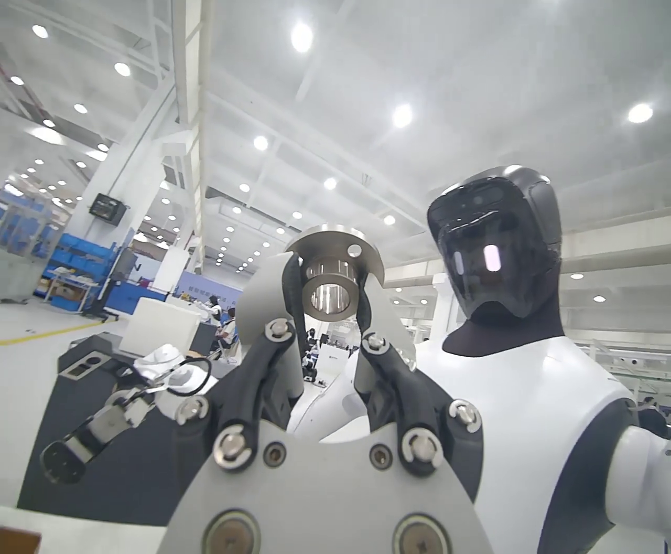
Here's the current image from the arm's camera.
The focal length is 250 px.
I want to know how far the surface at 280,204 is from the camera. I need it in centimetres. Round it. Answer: 687 centimetres
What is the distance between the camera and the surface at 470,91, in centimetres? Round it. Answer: 303 centimetres
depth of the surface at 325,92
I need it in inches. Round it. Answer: 146 inches
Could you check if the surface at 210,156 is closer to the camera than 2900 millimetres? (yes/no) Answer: no
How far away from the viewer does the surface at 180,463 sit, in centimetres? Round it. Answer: 6 centimetres
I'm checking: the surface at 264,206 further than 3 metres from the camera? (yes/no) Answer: yes
